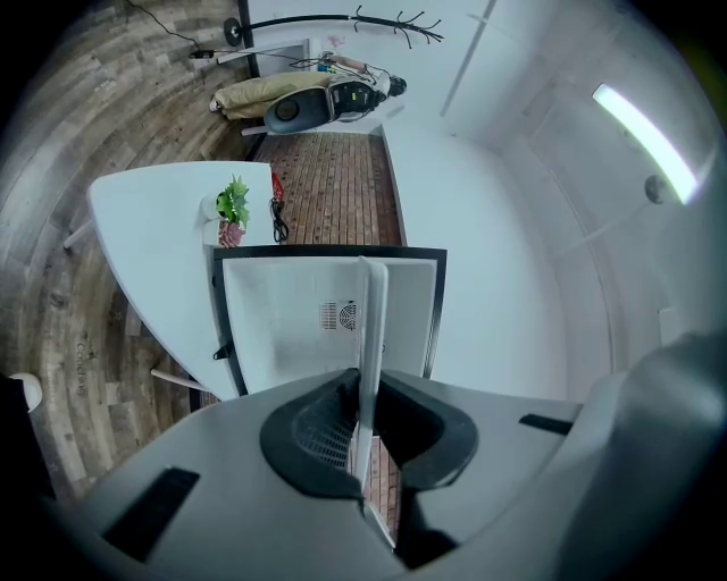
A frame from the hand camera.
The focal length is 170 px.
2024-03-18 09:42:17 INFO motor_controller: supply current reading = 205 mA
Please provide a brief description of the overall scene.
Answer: The photo is a sideways, wide-angle view of an indoor room with white walls, a brick-patterned section and a wood-look floor. A gripper holds a white panel in front of an open, box-like object with a white interior and a dark frame. Potted plants stand on a white table, and a coat rack is visible in the background.
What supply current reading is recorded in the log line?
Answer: 205 mA
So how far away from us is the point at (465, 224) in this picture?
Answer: 1172 millimetres
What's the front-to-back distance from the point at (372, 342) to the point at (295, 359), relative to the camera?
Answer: 449 millimetres
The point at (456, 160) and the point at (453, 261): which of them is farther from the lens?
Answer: The point at (456, 160)
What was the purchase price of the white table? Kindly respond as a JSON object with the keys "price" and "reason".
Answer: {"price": null, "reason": "The price of the table cannot be determined from the photo."}
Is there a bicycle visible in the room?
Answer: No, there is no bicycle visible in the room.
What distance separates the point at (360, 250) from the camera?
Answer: 296 millimetres
